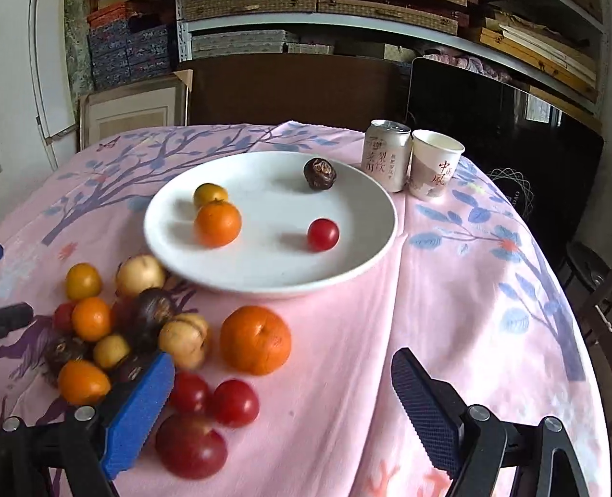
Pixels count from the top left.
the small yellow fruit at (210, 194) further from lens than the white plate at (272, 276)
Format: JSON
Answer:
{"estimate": true}
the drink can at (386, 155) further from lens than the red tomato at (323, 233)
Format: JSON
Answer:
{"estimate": true}
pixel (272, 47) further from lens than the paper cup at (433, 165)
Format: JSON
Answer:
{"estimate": true}
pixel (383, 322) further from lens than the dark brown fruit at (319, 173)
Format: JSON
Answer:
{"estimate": false}
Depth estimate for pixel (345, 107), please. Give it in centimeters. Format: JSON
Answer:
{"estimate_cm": 103.2}
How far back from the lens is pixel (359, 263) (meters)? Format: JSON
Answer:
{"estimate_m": 0.242}
